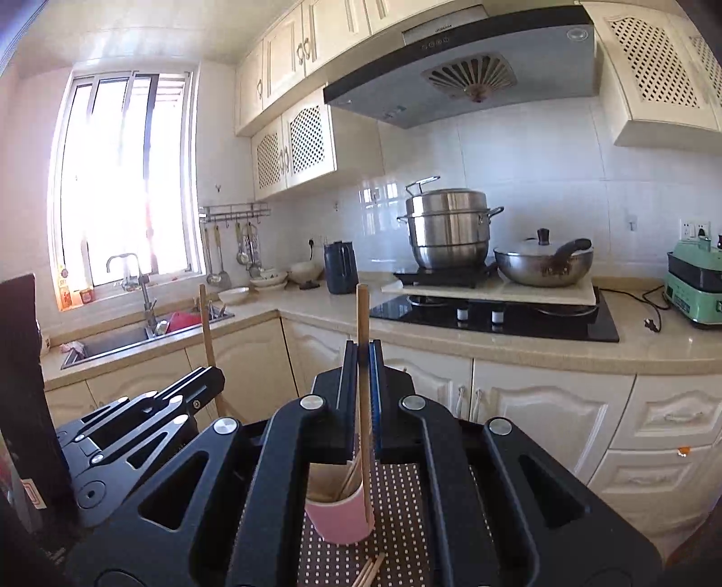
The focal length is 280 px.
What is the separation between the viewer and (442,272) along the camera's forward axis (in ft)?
2.683

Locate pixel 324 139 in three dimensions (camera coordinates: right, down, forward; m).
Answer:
(-0.173, -0.613, 1.119)

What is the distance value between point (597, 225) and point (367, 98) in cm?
95.4

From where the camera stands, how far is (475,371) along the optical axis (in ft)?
1.963

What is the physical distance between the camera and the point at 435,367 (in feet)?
2.219

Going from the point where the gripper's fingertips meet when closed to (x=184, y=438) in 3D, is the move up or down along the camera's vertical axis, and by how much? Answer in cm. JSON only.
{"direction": "down", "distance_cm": 3.1}

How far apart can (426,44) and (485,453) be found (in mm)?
849

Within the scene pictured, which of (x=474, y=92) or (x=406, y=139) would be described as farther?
(x=406, y=139)

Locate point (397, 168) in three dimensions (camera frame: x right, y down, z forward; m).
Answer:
(0.167, -0.533, 1.281)

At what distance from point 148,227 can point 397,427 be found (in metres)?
1.679

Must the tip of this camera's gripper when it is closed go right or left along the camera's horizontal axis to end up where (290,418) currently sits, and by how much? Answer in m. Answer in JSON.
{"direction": "left", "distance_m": 0.022}

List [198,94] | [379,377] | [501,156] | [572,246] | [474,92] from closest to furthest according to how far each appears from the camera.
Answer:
[379,377], [572,246], [474,92], [501,156], [198,94]

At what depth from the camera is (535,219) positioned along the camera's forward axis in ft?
2.989

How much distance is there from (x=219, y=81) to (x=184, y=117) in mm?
336

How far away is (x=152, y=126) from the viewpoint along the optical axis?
111.9 centimetres

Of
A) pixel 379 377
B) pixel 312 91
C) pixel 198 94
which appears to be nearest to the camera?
pixel 379 377

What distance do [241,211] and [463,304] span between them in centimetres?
137.4

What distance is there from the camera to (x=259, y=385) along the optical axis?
1052 mm

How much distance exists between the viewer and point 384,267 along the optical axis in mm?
1487

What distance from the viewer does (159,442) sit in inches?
3.05

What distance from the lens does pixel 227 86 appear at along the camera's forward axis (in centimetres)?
134.9

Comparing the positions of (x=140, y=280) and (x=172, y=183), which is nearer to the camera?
(x=140, y=280)

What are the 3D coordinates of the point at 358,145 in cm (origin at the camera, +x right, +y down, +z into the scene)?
(-2.4, -61.3, 118.6)

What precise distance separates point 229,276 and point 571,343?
161.8cm

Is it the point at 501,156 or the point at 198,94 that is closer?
the point at 501,156

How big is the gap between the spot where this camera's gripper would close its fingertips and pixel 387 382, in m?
0.034

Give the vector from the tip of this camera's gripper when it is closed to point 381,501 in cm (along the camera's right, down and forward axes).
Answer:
(2.4, 28.3, 17.4)
